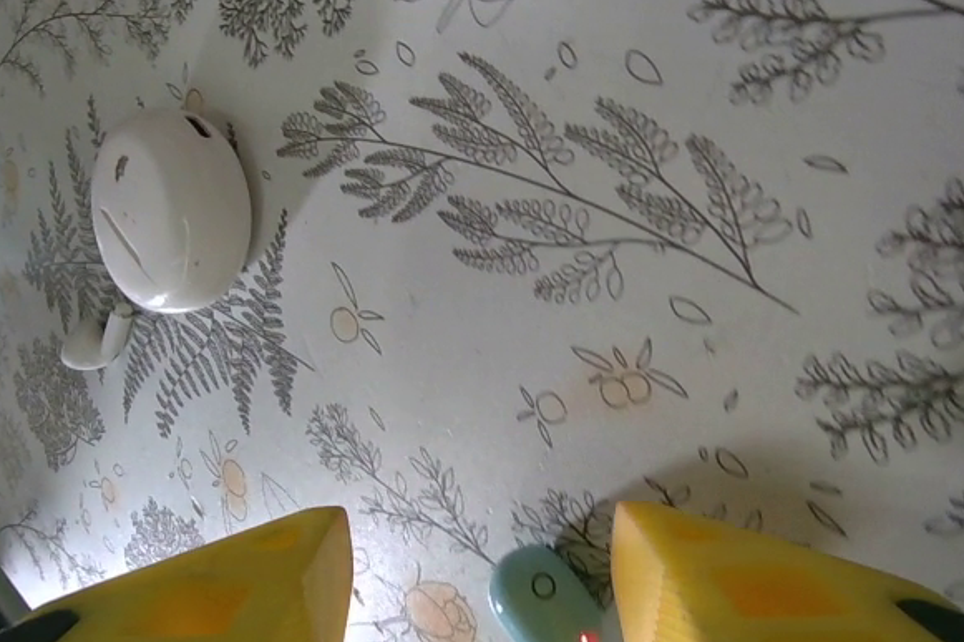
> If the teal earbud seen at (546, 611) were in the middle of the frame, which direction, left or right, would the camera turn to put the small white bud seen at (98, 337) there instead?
left
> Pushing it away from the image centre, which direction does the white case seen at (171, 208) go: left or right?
left
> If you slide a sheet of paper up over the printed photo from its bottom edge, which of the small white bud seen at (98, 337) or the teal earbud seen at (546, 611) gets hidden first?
the teal earbud
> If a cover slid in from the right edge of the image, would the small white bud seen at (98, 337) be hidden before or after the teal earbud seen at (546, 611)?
after
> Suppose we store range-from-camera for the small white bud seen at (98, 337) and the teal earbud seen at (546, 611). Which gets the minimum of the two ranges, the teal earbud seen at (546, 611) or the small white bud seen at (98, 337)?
the teal earbud
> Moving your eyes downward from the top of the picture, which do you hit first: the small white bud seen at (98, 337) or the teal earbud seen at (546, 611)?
the small white bud
